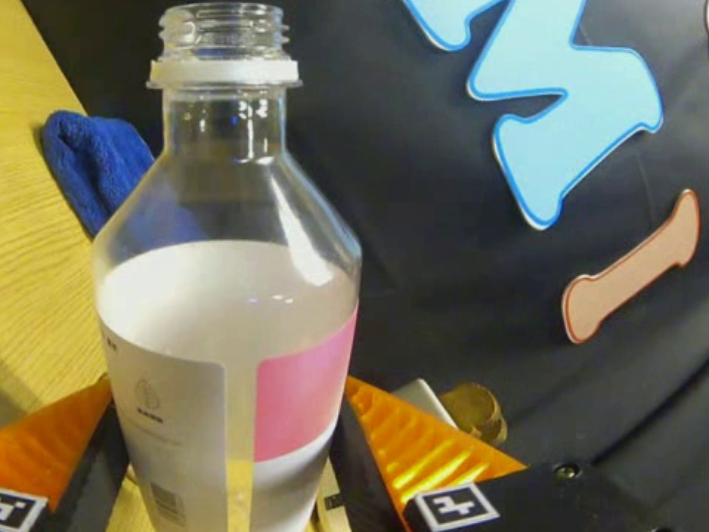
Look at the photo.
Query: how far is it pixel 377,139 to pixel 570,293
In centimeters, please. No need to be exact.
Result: 36
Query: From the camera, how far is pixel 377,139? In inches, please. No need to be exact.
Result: 17
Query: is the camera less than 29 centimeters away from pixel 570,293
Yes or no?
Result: No
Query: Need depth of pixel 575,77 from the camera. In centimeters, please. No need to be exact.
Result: 48
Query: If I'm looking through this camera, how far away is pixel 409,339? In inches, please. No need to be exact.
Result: 21
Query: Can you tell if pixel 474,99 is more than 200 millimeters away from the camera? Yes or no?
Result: Yes
